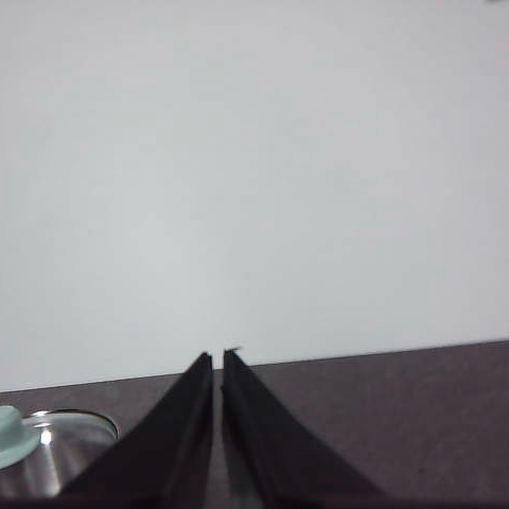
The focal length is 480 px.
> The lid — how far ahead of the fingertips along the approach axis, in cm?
Approximately 14.4 cm.
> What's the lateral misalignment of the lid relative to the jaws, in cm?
13.1 cm left.
